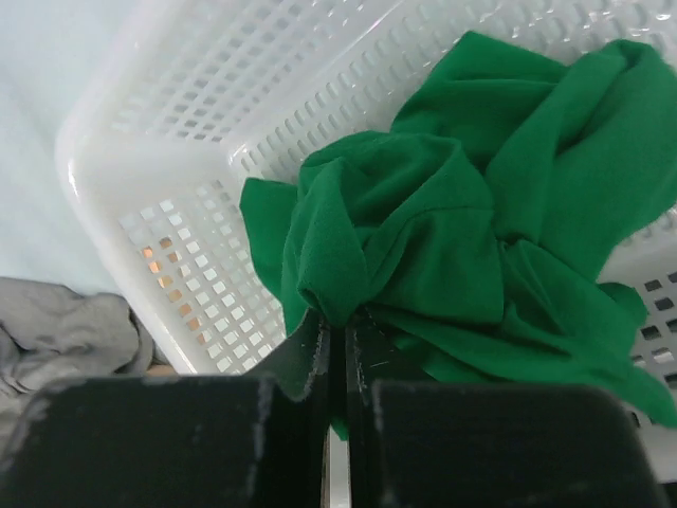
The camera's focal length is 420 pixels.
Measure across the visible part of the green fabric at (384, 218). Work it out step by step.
Real size ≈ 19.8 cm
Edge pixels: (242, 211), (631, 232)
Size in the image = √((631 - 242)² + (232 - 211)²) = 390 px
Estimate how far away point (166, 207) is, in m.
0.26
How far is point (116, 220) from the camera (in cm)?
23.8
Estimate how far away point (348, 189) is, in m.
0.17
